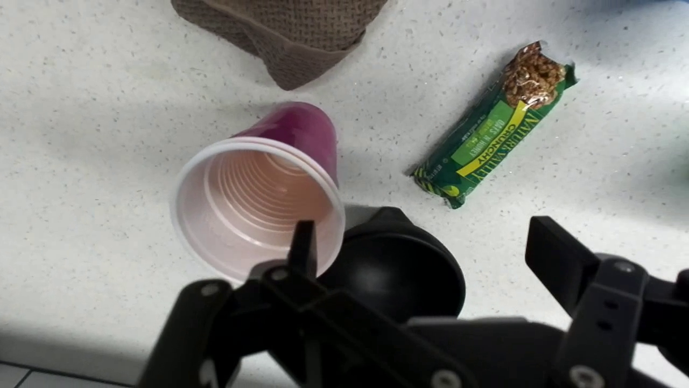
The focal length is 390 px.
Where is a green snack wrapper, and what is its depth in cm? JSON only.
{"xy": [492, 129], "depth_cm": 27.5}
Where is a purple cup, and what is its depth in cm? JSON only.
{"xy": [258, 199], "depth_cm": 25.5}
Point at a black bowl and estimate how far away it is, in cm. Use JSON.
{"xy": [396, 270], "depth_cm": 34.1}
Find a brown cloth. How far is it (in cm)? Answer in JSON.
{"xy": [290, 34], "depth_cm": 23.9}
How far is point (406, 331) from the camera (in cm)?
8.7
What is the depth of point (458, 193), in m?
0.308
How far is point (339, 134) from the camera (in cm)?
31.8
